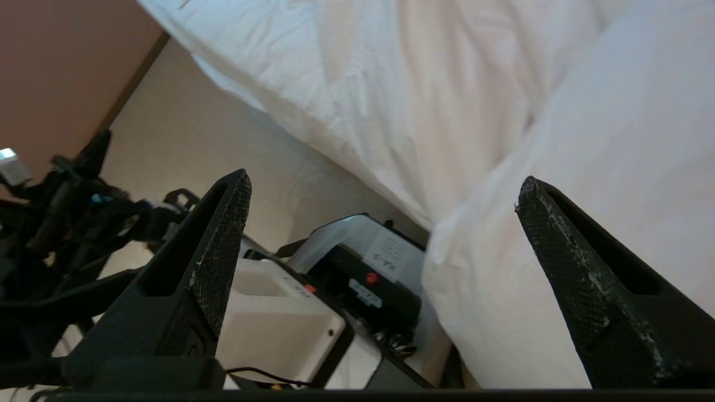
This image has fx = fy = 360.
From this vantage point, how far off is the surface at (697, 162), in cm? No need to be exact.
Answer: Approx. 31 cm
From the surface at (697, 162), how far is the surface at (412, 97), in cm? No need to be exact.
Answer: Approx. 28 cm
The surface at (685, 147) — depth, in cm? No need to be exact.
Answer: Approx. 32 cm
In three-dimensional space, how far apart are the surface at (474, 210) and the surface at (615, 190), in cm? No need to be exact.
Answer: Approx. 14 cm
How far from the surface at (663, 235) is the surface at (678, 92), in cm? No need to be exact.
Answer: Approx. 13 cm
between the surface at (474, 210) and the surface at (678, 92) which is further from camera
Answer: The surface at (474, 210)
